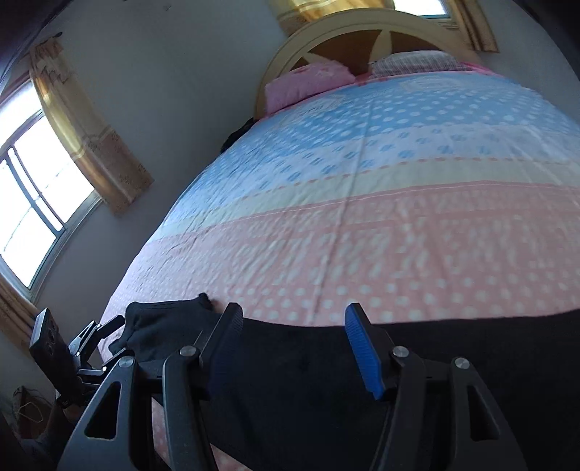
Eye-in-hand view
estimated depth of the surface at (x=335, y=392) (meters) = 0.146
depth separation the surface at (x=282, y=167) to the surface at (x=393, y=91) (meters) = 0.133
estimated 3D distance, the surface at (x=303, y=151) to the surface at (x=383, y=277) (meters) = 0.424
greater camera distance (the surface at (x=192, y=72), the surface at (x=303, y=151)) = surface at (x=192, y=72)
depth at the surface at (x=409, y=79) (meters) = 0.705
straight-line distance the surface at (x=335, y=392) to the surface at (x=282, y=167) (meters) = 0.473
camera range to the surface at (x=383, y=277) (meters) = 0.209
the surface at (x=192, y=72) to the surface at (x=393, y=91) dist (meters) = 1.937
